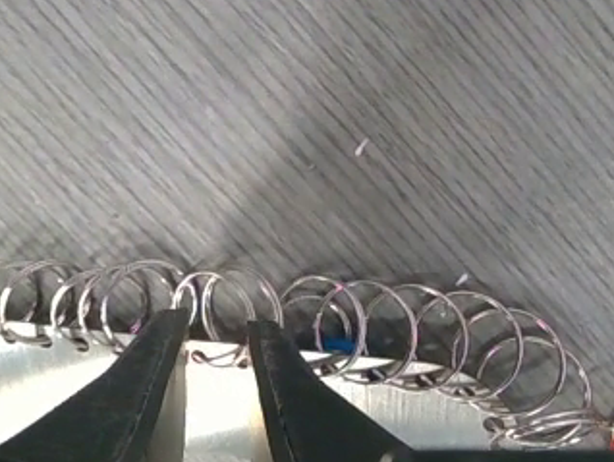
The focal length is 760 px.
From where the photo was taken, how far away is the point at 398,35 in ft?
0.470

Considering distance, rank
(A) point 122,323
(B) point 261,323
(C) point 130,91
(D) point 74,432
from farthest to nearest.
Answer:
(A) point 122,323, (C) point 130,91, (B) point 261,323, (D) point 74,432

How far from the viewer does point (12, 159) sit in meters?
0.170

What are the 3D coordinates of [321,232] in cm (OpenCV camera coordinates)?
(0.3, 0.0, 16.2)

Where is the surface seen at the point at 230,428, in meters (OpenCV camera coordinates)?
(-0.019, 0.049, 0.187)

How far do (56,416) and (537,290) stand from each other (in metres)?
0.103

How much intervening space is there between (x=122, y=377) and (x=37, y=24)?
8.8cm

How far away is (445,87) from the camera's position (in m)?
0.145

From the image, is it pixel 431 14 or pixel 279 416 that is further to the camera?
pixel 431 14

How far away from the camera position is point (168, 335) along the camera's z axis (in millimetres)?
127

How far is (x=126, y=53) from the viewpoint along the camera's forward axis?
0.154 metres

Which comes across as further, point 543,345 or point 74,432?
point 543,345

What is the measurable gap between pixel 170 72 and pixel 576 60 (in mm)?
77

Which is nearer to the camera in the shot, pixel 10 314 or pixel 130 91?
pixel 130 91

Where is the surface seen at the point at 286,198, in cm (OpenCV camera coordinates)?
(-0.5, -0.7, 16.0)

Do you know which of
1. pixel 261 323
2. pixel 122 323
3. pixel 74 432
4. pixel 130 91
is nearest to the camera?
pixel 74 432

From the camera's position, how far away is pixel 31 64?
0.160 metres

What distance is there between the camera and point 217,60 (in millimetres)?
151

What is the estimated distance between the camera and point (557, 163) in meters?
0.147

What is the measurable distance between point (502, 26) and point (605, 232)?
44mm

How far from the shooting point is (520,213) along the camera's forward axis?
152mm

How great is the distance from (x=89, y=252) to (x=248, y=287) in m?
0.039
